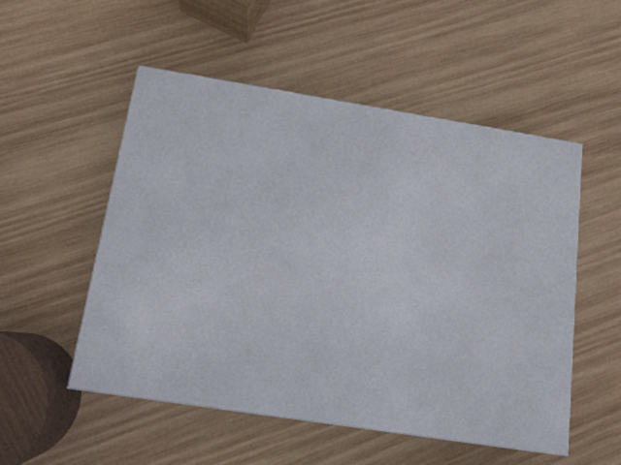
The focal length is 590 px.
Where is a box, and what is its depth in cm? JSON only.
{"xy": [336, 265], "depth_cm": 25.3}
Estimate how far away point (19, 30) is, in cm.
29.1
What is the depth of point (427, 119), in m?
0.27
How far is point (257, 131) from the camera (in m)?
0.26
